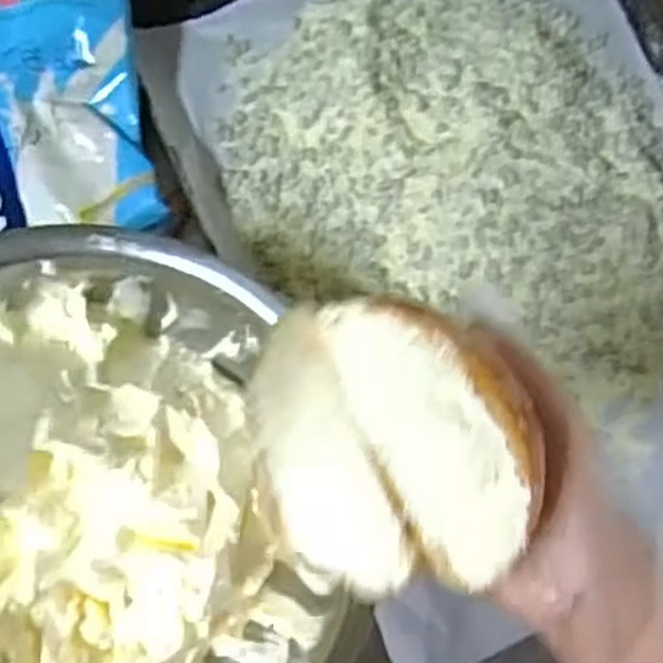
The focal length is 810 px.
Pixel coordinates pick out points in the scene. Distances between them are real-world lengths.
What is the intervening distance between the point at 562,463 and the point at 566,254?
34.3 cm

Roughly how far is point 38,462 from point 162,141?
10.24 inches

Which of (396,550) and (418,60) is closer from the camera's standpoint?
(396,550)

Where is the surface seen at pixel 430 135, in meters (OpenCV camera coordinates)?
(0.079, -0.149, 0.661)

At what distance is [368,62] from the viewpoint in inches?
26.33

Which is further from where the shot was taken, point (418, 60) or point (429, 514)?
point (418, 60)

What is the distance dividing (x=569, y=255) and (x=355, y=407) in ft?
1.179

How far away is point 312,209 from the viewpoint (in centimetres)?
65.8

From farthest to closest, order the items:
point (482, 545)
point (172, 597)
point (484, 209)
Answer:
point (484, 209)
point (172, 597)
point (482, 545)

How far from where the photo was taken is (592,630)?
12.52 inches

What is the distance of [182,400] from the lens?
0.566m

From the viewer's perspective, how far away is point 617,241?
0.629 m

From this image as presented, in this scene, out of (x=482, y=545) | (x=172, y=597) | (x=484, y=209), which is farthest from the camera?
(x=484, y=209)

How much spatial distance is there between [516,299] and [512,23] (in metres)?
0.228

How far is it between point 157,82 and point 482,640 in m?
0.493

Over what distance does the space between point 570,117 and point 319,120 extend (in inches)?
7.71

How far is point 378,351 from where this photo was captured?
0.316 m

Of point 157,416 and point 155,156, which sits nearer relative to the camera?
point 157,416

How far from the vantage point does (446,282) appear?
0.627 meters

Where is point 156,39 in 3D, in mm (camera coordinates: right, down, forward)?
(-136, -225, 695)

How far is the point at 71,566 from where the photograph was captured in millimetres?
534

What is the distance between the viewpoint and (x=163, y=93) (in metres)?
0.677

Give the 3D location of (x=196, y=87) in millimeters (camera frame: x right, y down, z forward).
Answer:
(-104, -187, 683)
